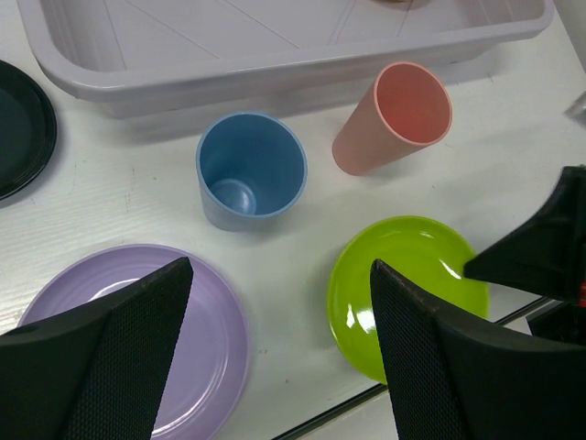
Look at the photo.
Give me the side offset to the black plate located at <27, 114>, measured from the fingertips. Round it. left 25 cm
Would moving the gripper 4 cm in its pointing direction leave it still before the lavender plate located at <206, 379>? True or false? false
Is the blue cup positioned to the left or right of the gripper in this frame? left
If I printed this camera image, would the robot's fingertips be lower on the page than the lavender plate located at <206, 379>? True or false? false
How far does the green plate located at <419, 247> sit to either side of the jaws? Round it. right 13 cm
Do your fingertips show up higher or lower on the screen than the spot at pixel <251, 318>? higher
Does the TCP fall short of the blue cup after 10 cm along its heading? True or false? true
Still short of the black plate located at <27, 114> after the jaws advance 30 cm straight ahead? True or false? false
